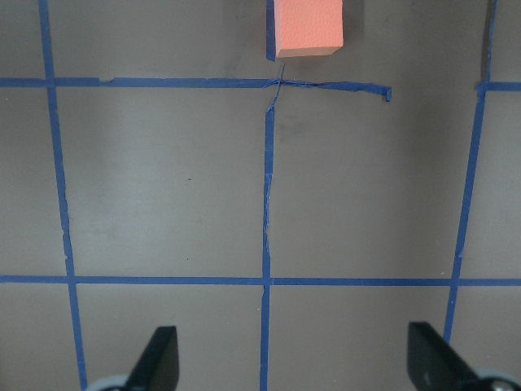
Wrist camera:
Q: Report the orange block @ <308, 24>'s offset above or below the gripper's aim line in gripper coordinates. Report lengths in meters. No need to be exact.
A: up by 0.19 meters
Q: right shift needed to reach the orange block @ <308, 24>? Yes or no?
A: yes
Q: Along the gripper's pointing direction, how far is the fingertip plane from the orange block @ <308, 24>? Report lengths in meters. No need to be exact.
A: roughly 0.21 meters
